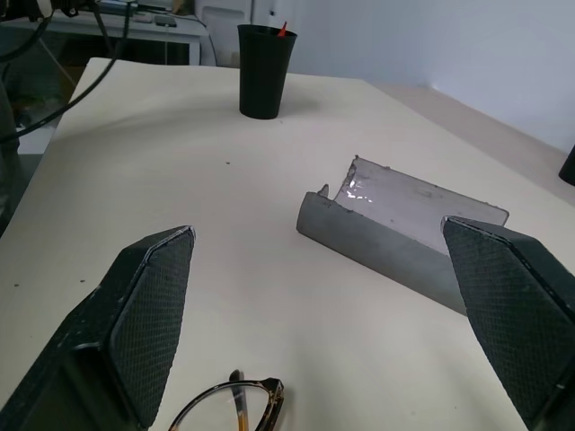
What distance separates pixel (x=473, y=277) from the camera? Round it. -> Relative to the camera, pixel (x=473, y=277) sits at a depth of 8cm.
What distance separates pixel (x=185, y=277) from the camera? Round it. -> Relative to the camera, pixel (x=185, y=277) sits at a depth of 9cm.
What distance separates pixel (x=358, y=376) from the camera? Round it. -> Relative to the camera, pixel (x=358, y=376) sits at a depth of 20cm.
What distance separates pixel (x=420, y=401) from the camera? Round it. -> Relative to the camera, pixel (x=420, y=401) sits at a depth of 19cm.
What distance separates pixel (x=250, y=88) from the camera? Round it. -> Relative to the camera, pixel (x=250, y=88) sits at a depth of 48cm.
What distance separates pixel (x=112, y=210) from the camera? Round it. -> Relative to the camera, pixel (x=112, y=210) sits at a depth of 29cm.
